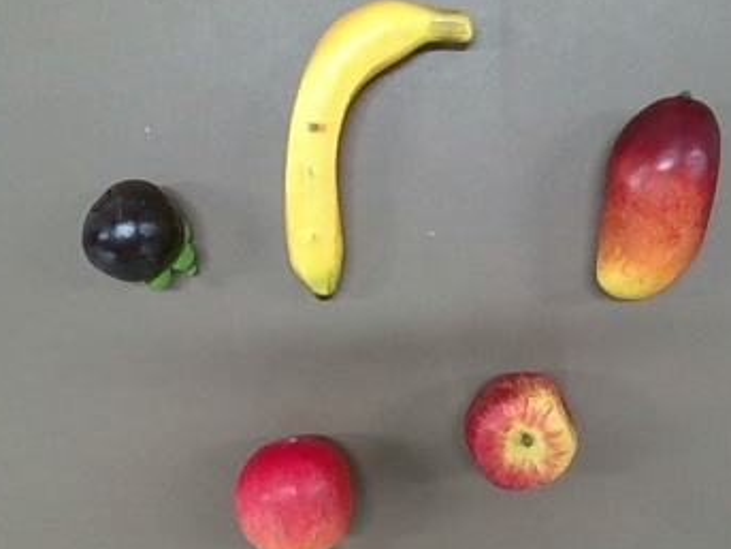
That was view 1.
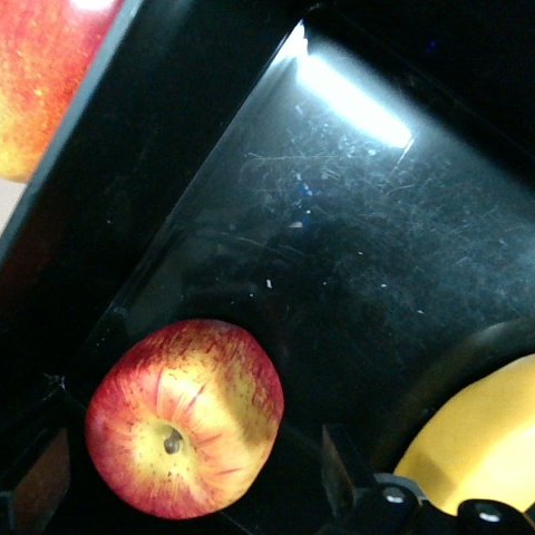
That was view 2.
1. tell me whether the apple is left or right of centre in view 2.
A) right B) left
B
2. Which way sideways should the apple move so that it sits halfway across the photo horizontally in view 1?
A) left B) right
A
